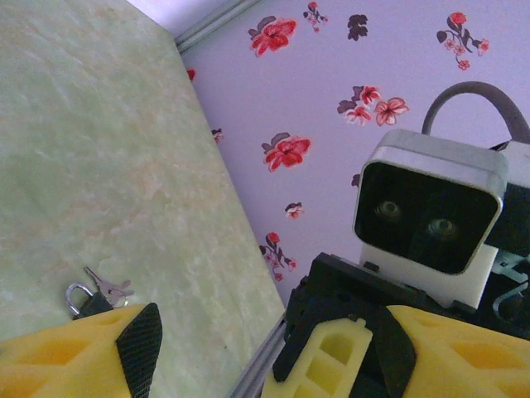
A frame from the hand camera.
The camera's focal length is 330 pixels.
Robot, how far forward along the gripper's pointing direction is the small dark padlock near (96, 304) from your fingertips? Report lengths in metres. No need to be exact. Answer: 0.14 metres
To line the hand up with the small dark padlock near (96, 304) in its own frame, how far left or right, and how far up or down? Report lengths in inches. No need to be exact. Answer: left by 6 inches, then down by 6 inches
